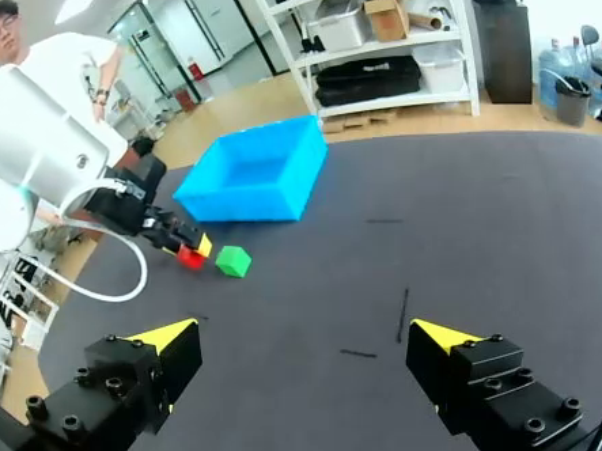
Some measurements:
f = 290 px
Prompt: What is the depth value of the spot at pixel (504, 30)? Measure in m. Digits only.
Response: 1.054

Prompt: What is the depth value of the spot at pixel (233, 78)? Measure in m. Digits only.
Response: 3.639

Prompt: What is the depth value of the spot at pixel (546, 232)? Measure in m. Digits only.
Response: 0.230

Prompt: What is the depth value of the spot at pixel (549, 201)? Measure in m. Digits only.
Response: 0.249

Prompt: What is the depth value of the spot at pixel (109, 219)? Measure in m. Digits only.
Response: 0.293

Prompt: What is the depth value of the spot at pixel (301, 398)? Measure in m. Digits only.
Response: 0.243

